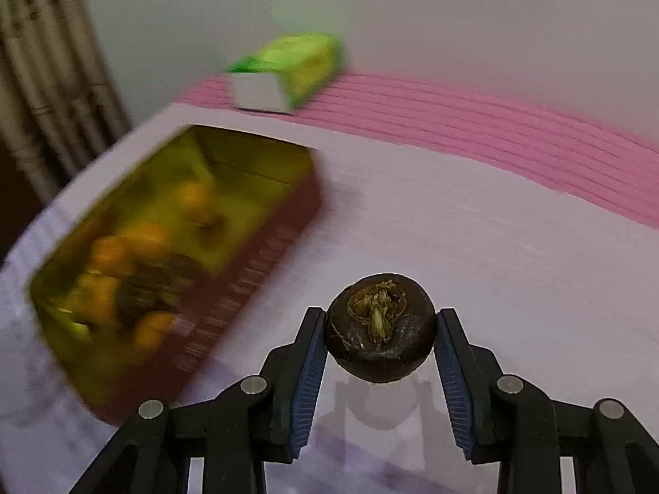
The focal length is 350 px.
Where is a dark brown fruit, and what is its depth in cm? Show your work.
Location: (380, 324)
Endpoints: (342, 366), (421, 287)
Size in the image = √((421 − 342)² + (366 − 287)²) = 112 px
Real size ≈ 3.7 cm
Depth = focal length × real size ÷ size in the image = 350 × 3.7 ÷ 112 = 11.6 cm
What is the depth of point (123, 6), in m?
0.559
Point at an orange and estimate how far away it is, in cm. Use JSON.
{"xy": [111, 254], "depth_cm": 22.6}
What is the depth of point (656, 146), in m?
0.317
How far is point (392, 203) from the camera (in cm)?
28.0
